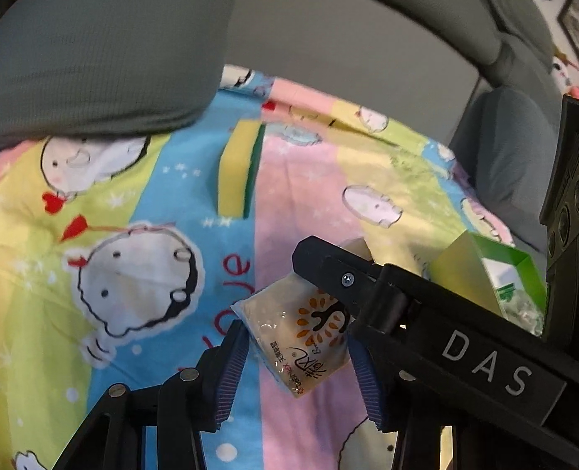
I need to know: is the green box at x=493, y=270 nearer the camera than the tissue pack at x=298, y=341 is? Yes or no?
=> No
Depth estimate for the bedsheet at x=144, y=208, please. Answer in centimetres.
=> 21.7 centimetres
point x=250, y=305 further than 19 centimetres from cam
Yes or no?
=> No
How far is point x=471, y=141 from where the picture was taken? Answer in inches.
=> 21.0 inches
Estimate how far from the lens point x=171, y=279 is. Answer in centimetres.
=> 17.9 centimetres
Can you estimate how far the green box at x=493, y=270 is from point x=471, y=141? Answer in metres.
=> 0.444 metres
